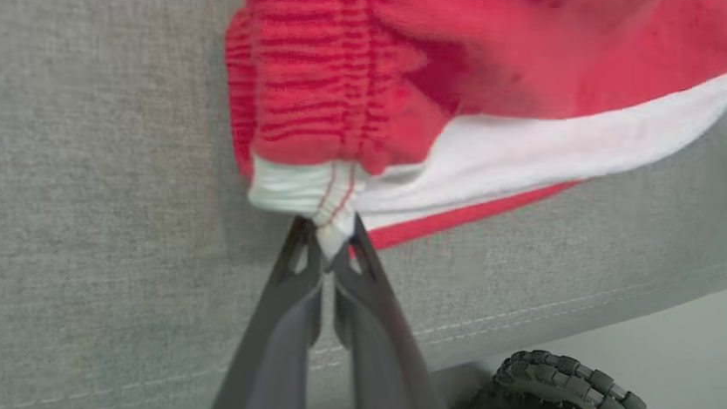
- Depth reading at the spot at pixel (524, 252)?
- about 182 mm
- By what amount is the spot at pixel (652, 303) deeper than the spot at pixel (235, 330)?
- about 114 mm
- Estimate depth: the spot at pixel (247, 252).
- about 123 mm
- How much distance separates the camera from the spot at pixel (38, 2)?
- about 97 mm
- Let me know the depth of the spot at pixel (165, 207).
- about 111 mm
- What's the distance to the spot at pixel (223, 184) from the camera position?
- about 119 mm
